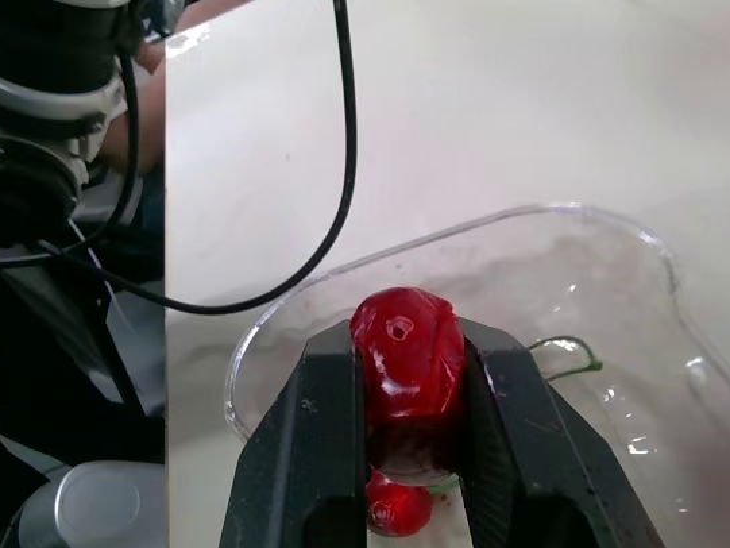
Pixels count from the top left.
Estimate how far from the lens the point at column 405, row 305 is.
a. 81 millimeters b. 55 millimeters c. 179 millimeters d. 121 millimeters
a
Find the difference in distance from the camera, the point at column 271, row 250 versus the point at column 652, row 483.
a. 275 millimeters b. 804 millimeters c. 161 millimeters d. 470 millimeters
c
I want to know how far the point at column 471, row 494 is from the camera.
a. 74 millimeters b. 504 millimeters c. 266 millimeters d. 140 millimeters
a
Of the point at column 192, row 390 and the point at column 89, row 128, which sits deeper in the scene?
a. the point at column 89, row 128 b. the point at column 192, row 390
b
In this picture, how far from the camera is the point at column 45, row 195?
a. 68 millimeters b. 37 millimeters c. 232 millimeters d. 126 millimeters
c
How long would a straight line from the point at column 89, row 128 to the point at column 271, row 250 be?
a. 147 millimeters b. 95 millimeters c. 227 millimeters d. 350 millimeters
a
Measure how far the point at column 45, row 195 and the point at column 652, row 483 are from each other.
a. 276 millimeters b. 569 millimeters
a
